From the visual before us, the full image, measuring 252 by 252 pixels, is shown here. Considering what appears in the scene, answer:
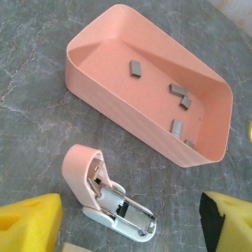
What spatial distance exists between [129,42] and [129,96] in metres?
0.084

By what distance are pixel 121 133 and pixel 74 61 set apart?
90 millimetres

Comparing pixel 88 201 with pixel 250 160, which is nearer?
pixel 88 201

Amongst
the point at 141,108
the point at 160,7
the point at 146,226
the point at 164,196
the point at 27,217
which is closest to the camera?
the point at 27,217

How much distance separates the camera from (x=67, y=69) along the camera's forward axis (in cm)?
18.2

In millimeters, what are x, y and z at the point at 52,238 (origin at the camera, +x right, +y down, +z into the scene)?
(-31, 48, 87)

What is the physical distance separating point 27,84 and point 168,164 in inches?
6.44

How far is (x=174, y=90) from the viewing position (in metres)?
0.271

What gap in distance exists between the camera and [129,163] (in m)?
0.203

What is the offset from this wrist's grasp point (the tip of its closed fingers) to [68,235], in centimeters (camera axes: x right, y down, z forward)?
(-4.5, 4.8, 6.1)

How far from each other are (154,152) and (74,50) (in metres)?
0.130

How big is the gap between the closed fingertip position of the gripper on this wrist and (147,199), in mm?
108

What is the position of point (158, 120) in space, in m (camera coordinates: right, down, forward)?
(0.038, -0.006, 0.241)

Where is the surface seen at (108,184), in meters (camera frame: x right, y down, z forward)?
(-0.013, 0.045, 0.159)

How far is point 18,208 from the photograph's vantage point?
76mm

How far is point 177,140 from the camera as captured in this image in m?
0.184

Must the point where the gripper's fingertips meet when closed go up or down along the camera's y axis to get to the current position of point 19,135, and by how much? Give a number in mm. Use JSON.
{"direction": "up", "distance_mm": 27}

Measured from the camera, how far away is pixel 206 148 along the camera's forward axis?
0.747 ft

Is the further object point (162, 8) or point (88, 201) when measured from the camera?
point (162, 8)

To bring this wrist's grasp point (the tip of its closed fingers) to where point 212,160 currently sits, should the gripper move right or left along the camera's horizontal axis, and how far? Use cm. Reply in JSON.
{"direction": "right", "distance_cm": 7.8}

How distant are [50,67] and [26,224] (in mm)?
179

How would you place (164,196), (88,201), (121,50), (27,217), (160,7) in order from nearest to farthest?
(27,217) → (88,201) → (164,196) → (121,50) → (160,7)

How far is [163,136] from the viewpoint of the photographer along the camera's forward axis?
0.623ft

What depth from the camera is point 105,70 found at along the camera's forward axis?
0.241 meters

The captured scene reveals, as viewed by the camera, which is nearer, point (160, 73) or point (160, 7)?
point (160, 73)

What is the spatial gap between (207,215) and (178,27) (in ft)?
1.178

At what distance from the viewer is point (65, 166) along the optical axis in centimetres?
11.4
